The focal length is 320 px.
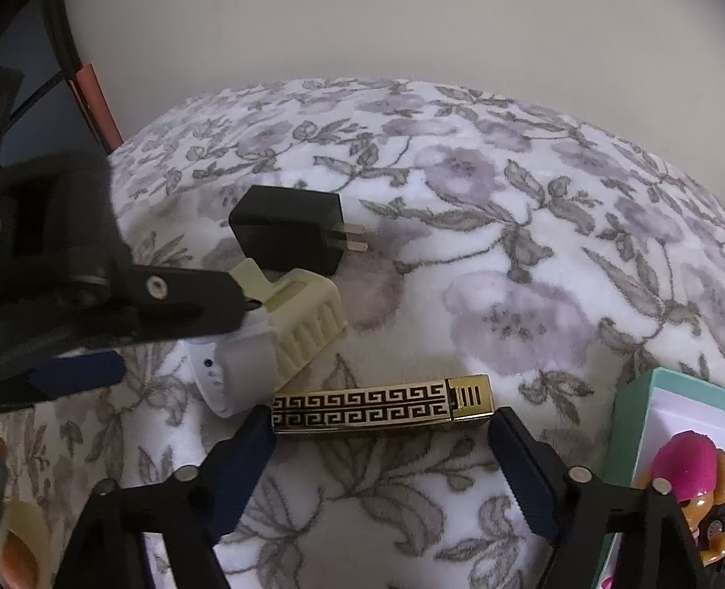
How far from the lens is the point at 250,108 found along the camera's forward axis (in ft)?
1.220

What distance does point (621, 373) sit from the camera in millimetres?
109

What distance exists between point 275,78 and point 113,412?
0.552 metres

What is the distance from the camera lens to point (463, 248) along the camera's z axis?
163 mm

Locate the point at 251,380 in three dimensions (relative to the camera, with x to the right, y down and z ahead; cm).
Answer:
(-4.0, 3.0, 10.5)

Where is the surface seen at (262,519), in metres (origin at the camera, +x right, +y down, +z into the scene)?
(-0.042, 0.089, 0.100)

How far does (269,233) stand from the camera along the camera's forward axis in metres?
0.148

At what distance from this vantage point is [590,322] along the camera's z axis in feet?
0.416

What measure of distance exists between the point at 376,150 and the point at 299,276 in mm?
147

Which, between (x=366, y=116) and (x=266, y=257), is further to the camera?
(x=366, y=116)

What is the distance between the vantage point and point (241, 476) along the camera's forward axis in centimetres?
7.8

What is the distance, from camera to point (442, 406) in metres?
0.100

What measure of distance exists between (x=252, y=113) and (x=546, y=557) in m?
0.494

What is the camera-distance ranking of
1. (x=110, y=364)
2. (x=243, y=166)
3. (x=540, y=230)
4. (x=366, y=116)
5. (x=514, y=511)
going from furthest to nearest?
(x=366, y=116) > (x=243, y=166) > (x=540, y=230) > (x=110, y=364) > (x=514, y=511)

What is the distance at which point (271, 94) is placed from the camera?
1.316 feet

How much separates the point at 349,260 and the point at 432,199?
0.067 m

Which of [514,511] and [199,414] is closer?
[514,511]

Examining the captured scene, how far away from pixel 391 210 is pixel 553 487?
0.542ft

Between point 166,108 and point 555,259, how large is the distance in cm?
100.7

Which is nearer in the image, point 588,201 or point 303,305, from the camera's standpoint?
point 303,305

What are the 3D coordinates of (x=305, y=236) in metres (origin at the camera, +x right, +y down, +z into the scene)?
(-0.027, -0.027, 0.145)

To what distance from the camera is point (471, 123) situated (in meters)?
0.252

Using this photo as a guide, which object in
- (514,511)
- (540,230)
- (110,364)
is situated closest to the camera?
(514,511)
